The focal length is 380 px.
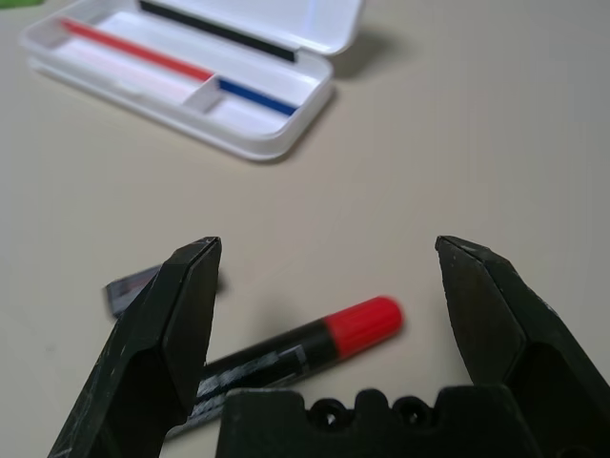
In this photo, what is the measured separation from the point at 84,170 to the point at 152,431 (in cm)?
16.8

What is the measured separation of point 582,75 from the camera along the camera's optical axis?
10.73 inches

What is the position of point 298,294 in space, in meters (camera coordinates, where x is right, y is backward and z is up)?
(0.000, -0.168, -0.029)

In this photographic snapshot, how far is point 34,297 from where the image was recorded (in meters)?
0.163

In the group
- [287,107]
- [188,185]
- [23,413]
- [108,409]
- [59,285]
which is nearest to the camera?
[108,409]

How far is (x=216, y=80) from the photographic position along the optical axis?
0.232m

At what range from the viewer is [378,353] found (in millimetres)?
155

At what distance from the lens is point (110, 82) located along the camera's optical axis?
21.8 cm

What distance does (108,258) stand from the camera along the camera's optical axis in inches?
6.87

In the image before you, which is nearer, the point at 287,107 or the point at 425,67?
the point at 287,107

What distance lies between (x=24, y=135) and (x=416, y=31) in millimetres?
282

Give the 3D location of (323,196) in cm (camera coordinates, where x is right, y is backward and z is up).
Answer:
(1.3, -20.0, 1.7)

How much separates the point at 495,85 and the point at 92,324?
0.284 metres

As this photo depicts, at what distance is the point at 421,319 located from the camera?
164 millimetres

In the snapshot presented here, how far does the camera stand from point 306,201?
7.75 inches

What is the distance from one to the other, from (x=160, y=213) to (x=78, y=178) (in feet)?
0.170

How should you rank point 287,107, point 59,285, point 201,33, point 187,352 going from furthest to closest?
point 201,33
point 287,107
point 59,285
point 187,352

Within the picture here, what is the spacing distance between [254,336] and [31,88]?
21.7 cm

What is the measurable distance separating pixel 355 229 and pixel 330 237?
14 mm

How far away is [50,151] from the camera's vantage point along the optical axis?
0.685ft

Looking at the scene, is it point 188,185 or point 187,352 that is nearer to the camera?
point 187,352

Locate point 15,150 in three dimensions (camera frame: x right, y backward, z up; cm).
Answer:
(-15.8, -20.7, 4.4)

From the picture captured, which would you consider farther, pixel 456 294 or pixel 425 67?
pixel 425 67
